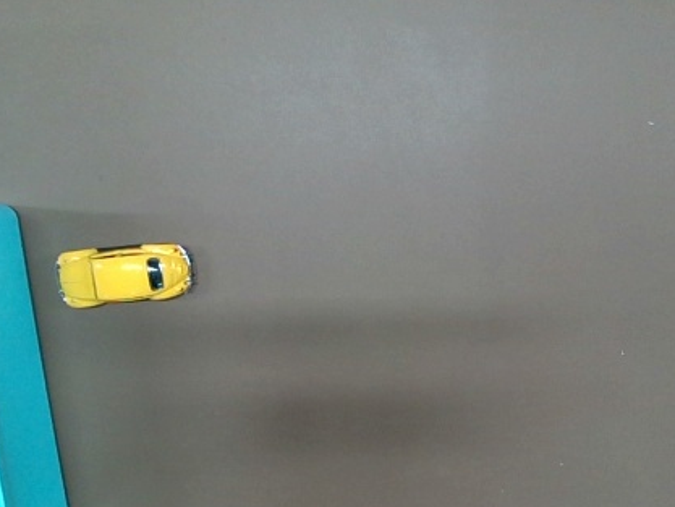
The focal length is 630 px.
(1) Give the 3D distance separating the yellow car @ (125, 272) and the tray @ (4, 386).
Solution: Best guess: 12 centimetres.
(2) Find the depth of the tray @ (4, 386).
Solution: It's 47 centimetres away.
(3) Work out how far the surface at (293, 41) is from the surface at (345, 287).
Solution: I'd say 20 centimetres.
